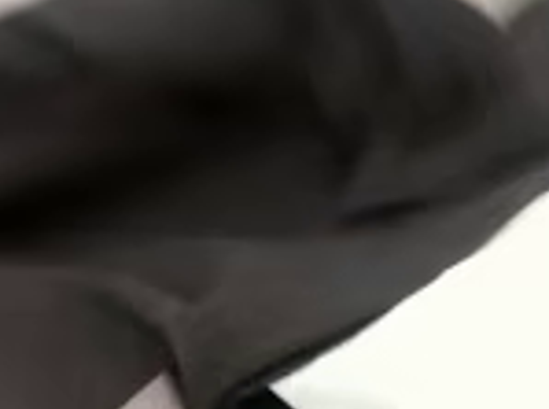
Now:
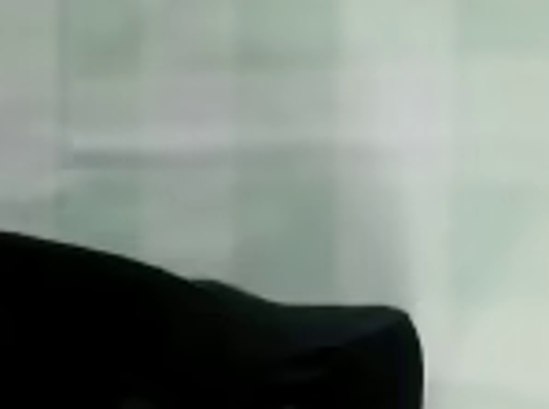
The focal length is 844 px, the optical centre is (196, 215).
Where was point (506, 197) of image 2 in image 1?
out of view
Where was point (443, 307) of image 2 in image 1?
out of view
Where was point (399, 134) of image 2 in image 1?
out of view
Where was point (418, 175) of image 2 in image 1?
out of view
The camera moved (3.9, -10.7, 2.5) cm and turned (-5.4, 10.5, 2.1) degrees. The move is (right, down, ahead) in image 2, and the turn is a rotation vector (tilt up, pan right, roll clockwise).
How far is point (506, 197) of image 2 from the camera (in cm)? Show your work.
In image 1: out of view, so can't triangulate
Depth ~ 29.3 cm
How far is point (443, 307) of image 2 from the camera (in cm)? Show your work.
In image 1: out of view, so can't triangulate
Depth ~ 30.2 cm
